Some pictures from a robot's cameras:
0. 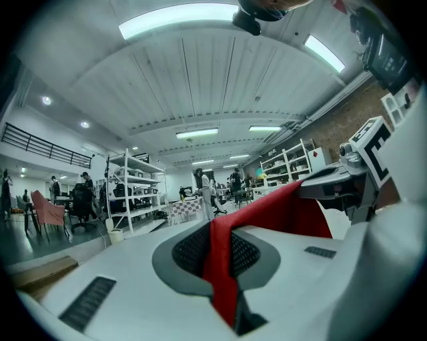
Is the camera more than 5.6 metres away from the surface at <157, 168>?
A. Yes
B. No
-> B. No
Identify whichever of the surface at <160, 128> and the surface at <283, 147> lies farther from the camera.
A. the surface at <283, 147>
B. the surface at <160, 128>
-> A. the surface at <283, 147>
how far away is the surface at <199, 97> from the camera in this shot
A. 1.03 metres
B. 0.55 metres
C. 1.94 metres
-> C. 1.94 metres
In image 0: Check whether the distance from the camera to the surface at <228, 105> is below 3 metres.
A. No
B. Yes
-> B. Yes
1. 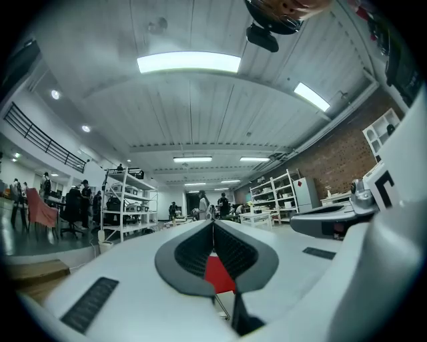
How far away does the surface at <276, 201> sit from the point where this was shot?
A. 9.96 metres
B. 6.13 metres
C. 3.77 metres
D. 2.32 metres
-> C. 3.77 metres
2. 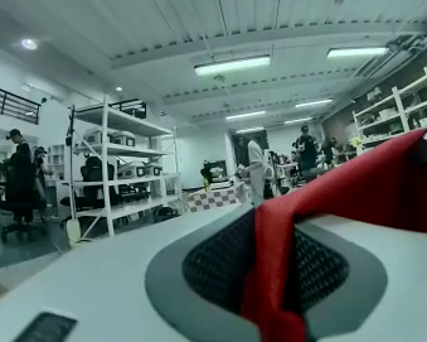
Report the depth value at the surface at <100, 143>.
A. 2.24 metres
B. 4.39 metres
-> A. 2.24 metres
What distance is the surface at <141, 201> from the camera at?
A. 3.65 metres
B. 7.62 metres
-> A. 3.65 metres
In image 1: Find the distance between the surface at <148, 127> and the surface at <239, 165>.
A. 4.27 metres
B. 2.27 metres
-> A. 4.27 metres
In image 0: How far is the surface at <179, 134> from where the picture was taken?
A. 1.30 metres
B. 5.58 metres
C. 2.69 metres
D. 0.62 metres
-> C. 2.69 metres
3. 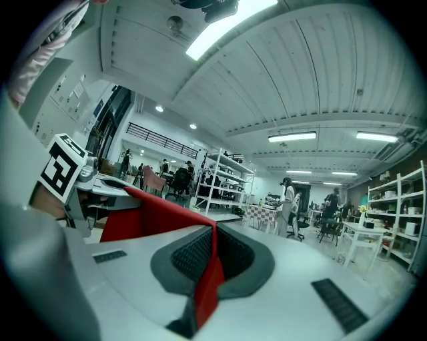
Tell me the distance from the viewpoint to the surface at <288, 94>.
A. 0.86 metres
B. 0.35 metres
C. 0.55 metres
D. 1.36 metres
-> D. 1.36 metres
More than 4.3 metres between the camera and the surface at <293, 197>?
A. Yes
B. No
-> B. No
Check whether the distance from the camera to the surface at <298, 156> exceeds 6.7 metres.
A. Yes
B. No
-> B. No
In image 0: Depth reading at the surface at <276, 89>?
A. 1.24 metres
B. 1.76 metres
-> B. 1.76 metres
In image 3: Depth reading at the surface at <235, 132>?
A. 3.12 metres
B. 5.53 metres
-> A. 3.12 metres
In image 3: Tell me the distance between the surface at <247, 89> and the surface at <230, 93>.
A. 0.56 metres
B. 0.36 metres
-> B. 0.36 metres
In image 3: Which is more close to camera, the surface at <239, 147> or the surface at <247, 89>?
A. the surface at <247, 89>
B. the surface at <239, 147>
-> A. the surface at <247, 89>
